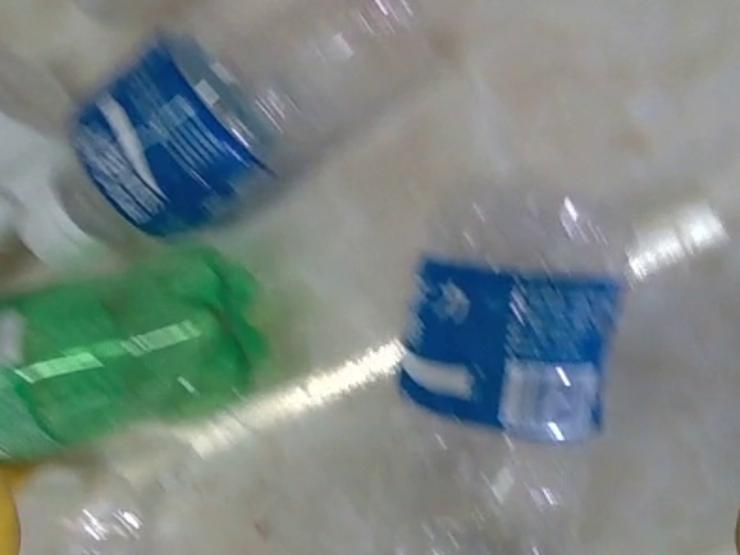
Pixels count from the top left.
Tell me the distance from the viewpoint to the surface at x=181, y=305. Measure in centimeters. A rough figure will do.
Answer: 25 cm
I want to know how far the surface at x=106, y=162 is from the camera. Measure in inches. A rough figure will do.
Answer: 9 in
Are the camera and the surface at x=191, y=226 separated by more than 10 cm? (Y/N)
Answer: Y
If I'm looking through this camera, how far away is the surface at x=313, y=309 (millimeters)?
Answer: 288 mm
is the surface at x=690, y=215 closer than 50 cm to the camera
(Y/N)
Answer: Y
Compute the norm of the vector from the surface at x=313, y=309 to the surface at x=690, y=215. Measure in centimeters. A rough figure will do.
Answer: 14 cm
